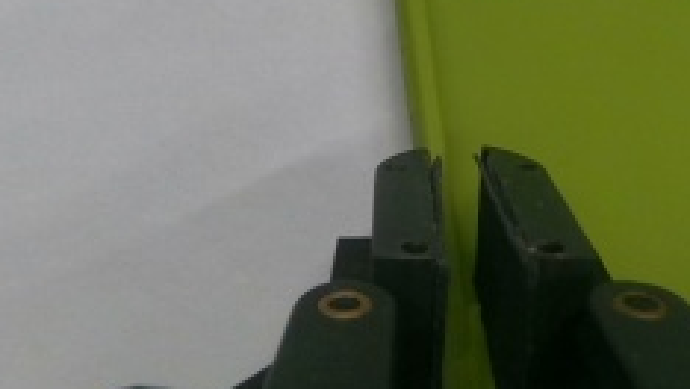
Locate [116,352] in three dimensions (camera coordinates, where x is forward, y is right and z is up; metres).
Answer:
(0.109, -0.037, -0.026)

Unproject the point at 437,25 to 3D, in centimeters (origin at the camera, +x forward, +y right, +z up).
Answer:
(12.4, 1.8, 3.3)

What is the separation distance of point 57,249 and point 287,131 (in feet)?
0.147

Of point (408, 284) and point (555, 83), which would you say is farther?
point (555, 83)

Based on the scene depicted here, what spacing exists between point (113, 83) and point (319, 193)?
0.045 metres

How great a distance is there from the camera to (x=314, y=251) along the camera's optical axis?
0.375ft

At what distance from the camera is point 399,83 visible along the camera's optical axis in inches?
4.90

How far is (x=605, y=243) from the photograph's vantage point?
0.108 metres

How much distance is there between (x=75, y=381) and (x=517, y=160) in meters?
0.079

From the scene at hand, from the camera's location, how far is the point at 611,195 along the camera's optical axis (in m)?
0.111

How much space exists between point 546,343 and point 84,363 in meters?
0.077

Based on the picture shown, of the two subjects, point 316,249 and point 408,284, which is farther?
point 316,249

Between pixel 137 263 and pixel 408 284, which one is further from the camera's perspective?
pixel 137 263

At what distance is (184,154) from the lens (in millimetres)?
120

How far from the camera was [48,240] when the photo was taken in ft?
0.378

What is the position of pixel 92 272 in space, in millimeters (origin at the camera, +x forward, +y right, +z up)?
(113, -43, -13)

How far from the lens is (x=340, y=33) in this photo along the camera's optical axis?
128 millimetres

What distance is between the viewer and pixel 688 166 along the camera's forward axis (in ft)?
0.371

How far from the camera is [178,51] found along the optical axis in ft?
0.417

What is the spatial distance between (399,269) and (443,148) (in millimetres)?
44

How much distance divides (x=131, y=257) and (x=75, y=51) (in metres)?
0.044
